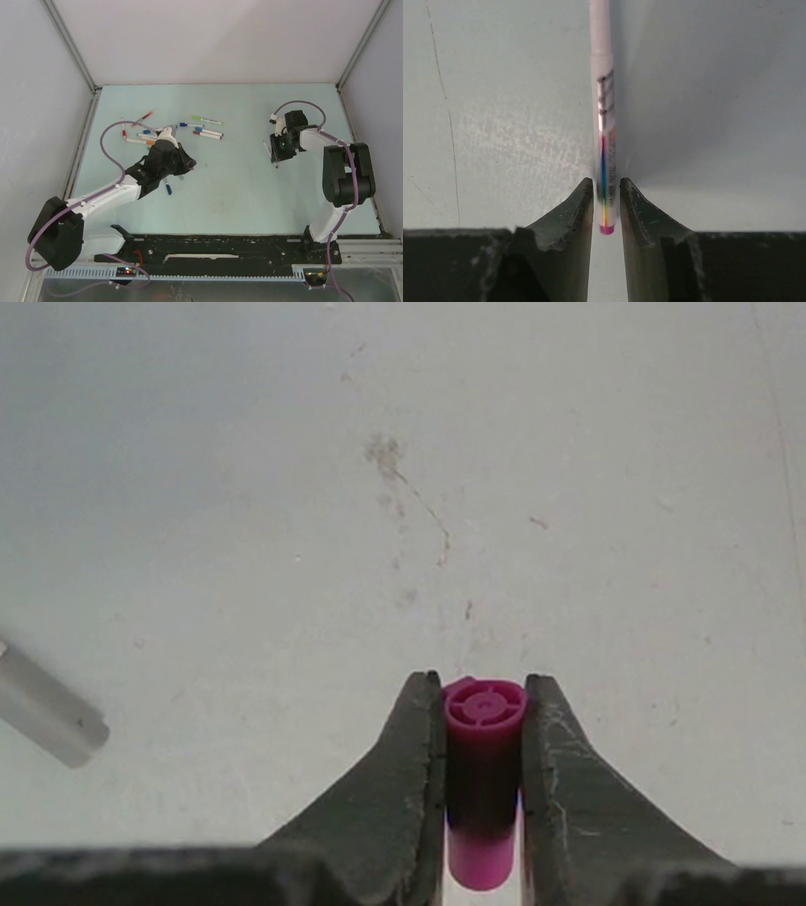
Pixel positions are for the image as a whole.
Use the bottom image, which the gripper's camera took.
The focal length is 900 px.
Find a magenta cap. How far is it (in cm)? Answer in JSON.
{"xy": [481, 788], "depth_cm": 12.4}
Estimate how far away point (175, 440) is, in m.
0.224
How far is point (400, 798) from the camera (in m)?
0.093
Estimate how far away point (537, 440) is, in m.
0.284
